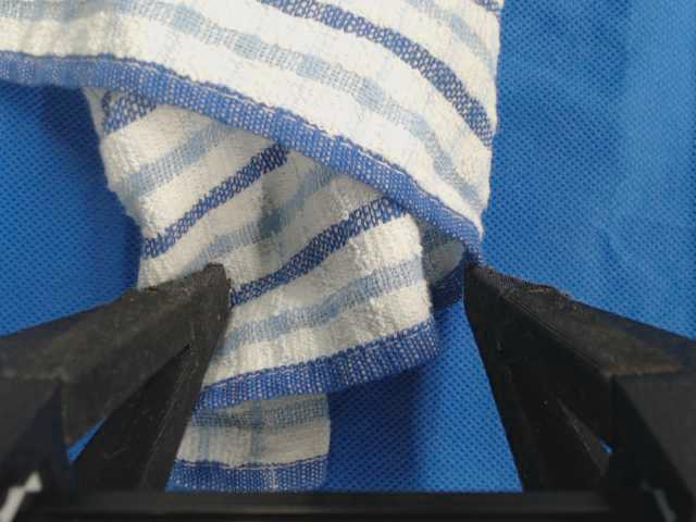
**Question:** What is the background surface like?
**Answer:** A blue, textured fabric-like surface.

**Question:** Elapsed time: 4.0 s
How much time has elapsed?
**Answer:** 4.0 s

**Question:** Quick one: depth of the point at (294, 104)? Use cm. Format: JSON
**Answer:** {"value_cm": 12.8}

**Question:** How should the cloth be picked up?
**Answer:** Pinch a raised fold or edge gently between the fingers and lift slowly.

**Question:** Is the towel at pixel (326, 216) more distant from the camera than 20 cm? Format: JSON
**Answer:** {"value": false}

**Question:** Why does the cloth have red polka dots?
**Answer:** It doesn't; it has blue stripes.

